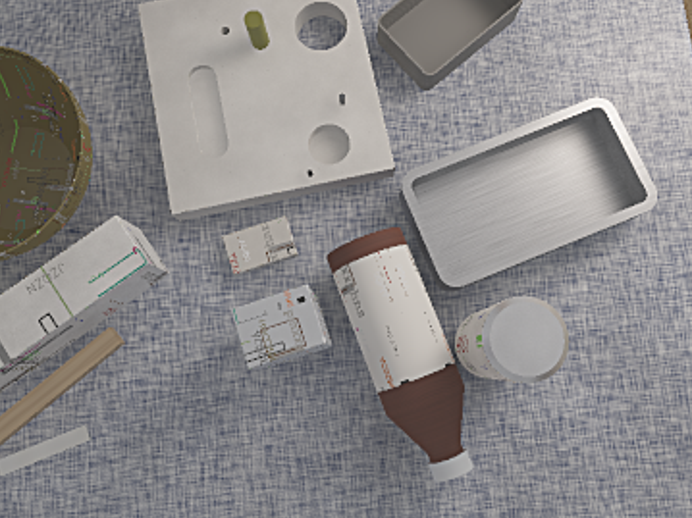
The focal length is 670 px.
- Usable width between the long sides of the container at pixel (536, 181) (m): 0.08
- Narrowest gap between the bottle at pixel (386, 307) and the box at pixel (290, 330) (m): 0.02
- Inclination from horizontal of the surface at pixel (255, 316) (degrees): 0
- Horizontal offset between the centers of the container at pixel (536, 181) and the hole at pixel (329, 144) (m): 0.16
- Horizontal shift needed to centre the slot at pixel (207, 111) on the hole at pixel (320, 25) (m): 0.12
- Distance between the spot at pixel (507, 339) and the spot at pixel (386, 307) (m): 0.10
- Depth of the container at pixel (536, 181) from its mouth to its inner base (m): 0.03
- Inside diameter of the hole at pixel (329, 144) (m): 0.03
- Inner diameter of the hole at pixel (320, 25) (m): 0.05
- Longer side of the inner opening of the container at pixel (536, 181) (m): 0.17
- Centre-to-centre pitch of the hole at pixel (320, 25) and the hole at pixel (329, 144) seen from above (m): 0.11
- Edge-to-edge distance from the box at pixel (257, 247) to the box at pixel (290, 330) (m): 0.04
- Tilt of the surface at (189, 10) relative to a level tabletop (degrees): 0
